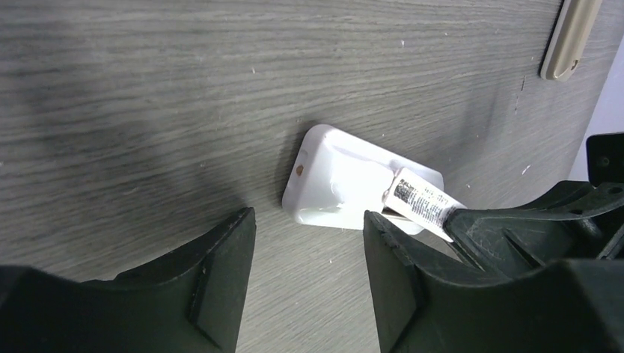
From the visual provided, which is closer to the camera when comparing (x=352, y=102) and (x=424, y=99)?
(x=352, y=102)

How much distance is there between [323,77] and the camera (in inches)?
6.03

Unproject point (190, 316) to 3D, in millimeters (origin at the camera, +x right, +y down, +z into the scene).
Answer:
(-28, 32, 74)

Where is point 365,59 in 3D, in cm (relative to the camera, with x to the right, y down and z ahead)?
(2.8, -6.1, 16.7)

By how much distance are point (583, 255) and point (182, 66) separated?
0.239m

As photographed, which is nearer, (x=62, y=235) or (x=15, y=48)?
(x=15, y=48)

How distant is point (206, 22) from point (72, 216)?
0.261 feet

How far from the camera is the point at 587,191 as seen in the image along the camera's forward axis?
217mm

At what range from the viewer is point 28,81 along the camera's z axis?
3.47 inches

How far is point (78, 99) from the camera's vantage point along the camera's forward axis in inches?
3.81

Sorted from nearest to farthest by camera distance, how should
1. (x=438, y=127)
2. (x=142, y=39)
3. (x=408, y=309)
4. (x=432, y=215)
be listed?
(x=408, y=309) → (x=142, y=39) → (x=432, y=215) → (x=438, y=127)

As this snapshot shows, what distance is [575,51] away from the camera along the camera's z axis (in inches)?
12.25

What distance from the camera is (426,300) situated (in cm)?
6.9

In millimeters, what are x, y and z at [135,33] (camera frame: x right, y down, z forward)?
(-55, -45, 100)

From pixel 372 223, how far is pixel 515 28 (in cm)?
24.5

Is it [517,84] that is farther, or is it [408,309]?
[517,84]

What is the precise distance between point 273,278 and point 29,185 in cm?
11.6

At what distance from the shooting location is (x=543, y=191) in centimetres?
52.2

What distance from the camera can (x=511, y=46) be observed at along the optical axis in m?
0.270

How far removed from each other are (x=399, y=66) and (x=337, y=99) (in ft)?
0.165

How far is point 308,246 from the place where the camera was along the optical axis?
0.615ft

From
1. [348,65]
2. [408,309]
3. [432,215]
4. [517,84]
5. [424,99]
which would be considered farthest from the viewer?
[517,84]

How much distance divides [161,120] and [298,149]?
0.212 ft
